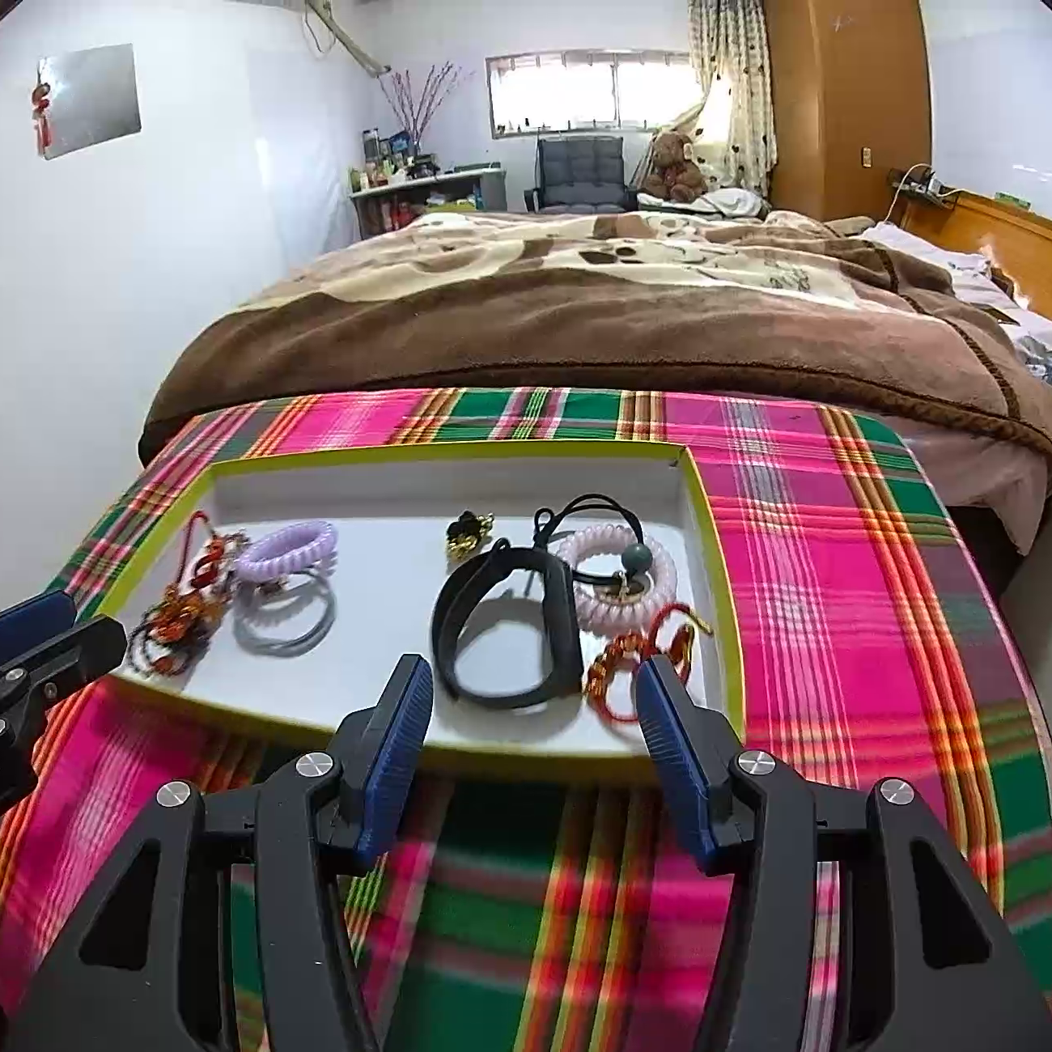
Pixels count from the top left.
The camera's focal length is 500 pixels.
[request] How much is the distance from the plaid cloth @ (x=567, y=929) to the white tray @ (x=392, y=502)?
Options: 0.217 metres | 0.147 metres
[reply] 0.217 metres
[request] Tell me the distance between the camera and the plaid cloth.
Options: 0.197 metres | 0.114 metres | 0.065 metres
[reply] 0.114 metres
[request] Would the black wristband @ (x=477, y=574) go between two walls 0.03 metres apart?
Options: No | Yes
[reply] No
[request] The brown blanket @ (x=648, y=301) or the black wristband @ (x=477, y=574), farther from camera?
Options: the black wristband | the brown blanket
[reply] the brown blanket
